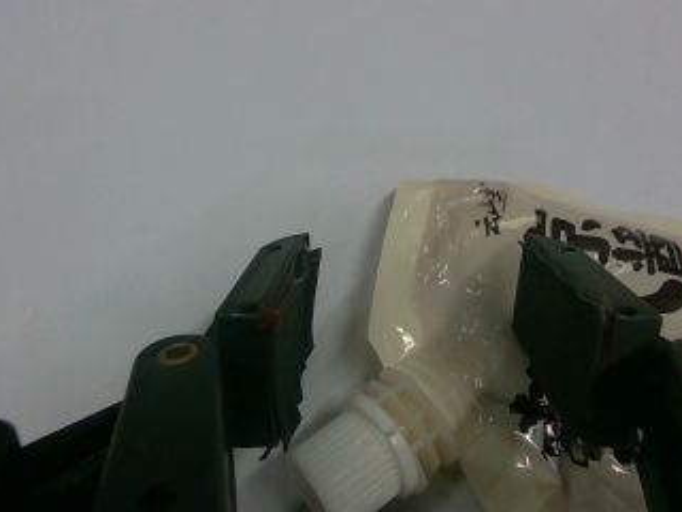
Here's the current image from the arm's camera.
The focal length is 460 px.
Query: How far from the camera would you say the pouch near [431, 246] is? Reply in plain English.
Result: 10.8 centimetres, roughly.
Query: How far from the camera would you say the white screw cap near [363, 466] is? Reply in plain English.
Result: 8.3 centimetres, roughly.
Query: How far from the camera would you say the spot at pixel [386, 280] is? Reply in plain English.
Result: 10.5 centimetres, roughly.
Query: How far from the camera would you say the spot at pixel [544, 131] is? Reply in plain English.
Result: 14.8 centimetres, roughly.
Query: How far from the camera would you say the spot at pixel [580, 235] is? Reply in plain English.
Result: 10.4 centimetres, roughly.
